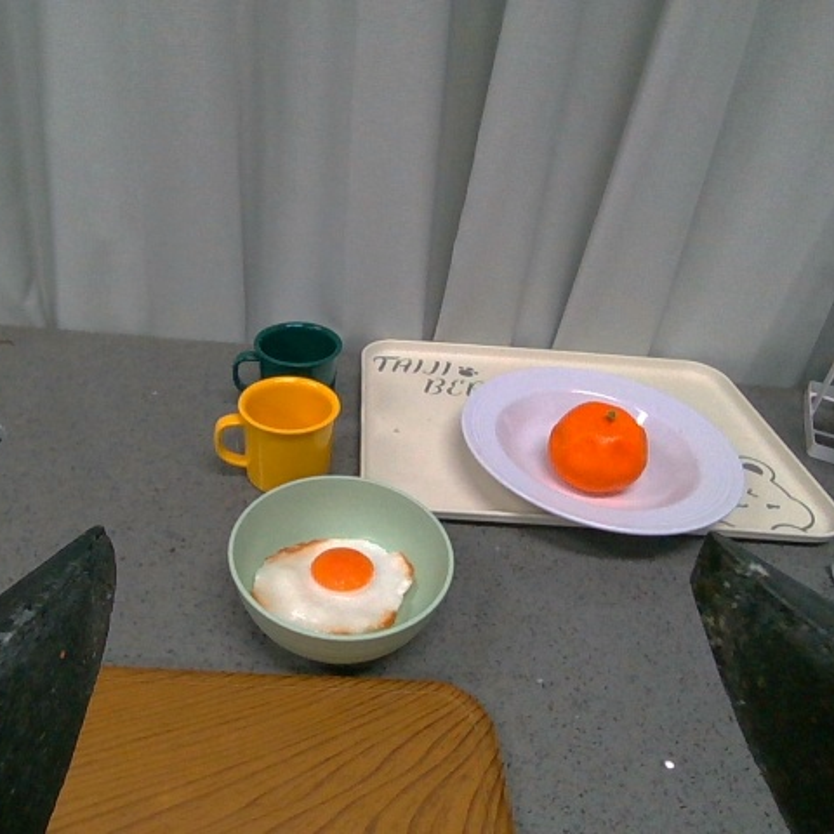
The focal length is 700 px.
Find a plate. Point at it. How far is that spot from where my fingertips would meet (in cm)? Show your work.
Where the fingertips would meet: pixel (404, 553), depth ≈ 10.2 cm
Plate: pixel (688, 487), depth ≈ 56.1 cm
Ahead = object depth - fingertip depth = 56.1 - 10.2 = 45.9 cm
Right of the fingertips ≈ 27.9 cm
Down from the fingertips ≈ 3.0 cm
Straight-line distance = sqrt(ahead^2 + right^2 + down^2) = sqrt(45.9^2 + 27.9^2 + 3.0^2) = 53.8 cm
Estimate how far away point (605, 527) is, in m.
0.486
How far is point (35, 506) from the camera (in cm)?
51.8
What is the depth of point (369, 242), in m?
0.669
